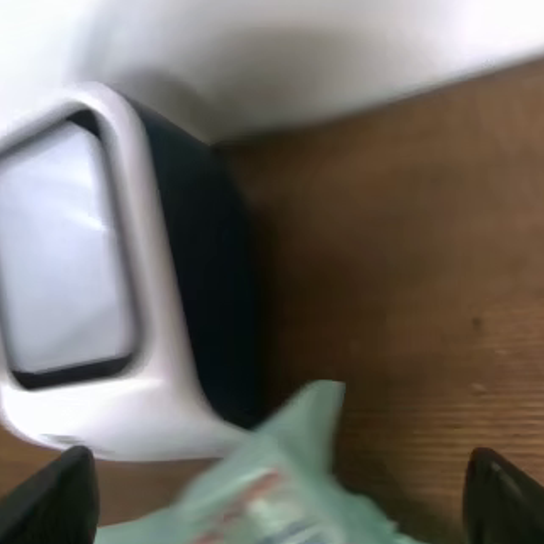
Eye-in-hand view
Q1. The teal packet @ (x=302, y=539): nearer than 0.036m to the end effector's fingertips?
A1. no

